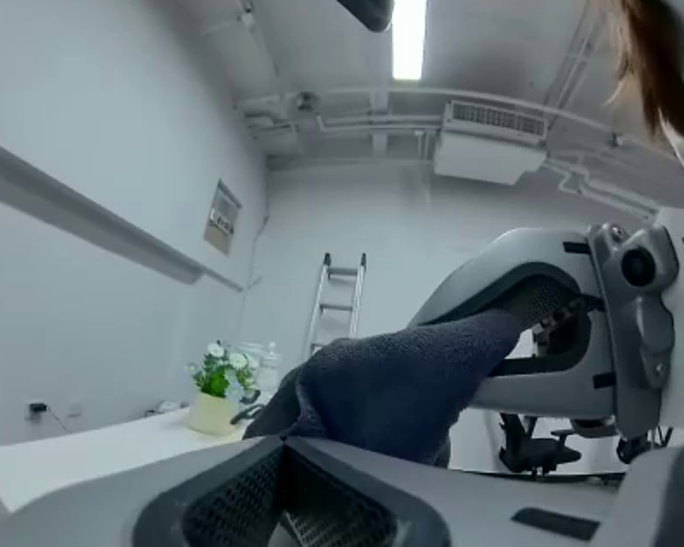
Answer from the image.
[request] Let me know the depth of the spot at pixel (372, 226). A rough figure will do. Say it as you would aloud.
[reply] two hundred eighty-two centimetres
[request] Hey, which is nearer the camera, the spot at pixel (116, 285) or the spot at pixel (299, 294)?
[reply] the spot at pixel (116, 285)
[request] Guess how far the spot at pixel (418, 142) is from the lens. A rough figure will do. Say it as you would aloud.
[reply] two hundred eighty-three centimetres
[request] How much farther away does the spot at pixel (308, 123) sit than the spot at pixel (152, 330)? A rough figure will do. Say it as you would aloud.
[reply] one hundred fourteen centimetres
